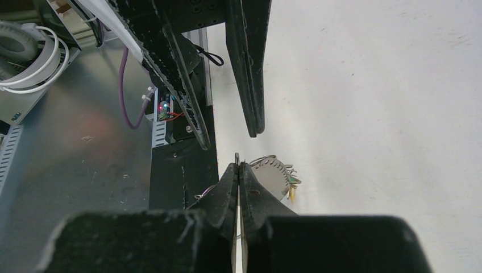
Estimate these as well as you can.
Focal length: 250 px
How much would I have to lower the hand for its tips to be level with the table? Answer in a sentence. I'd estimate 0.251 metres.
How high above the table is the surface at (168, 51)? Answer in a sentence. It's 0.307 metres up.
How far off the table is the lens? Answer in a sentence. It's 0.389 metres up.
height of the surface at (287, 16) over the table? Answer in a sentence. Its height is 0.000 metres.
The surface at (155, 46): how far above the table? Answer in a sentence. Its height is 0.311 metres.
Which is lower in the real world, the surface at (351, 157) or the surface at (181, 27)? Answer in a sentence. The surface at (351, 157) is lower.
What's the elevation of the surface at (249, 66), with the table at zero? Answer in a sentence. It's 0.288 metres up.
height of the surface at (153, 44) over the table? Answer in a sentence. Its height is 0.312 metres.
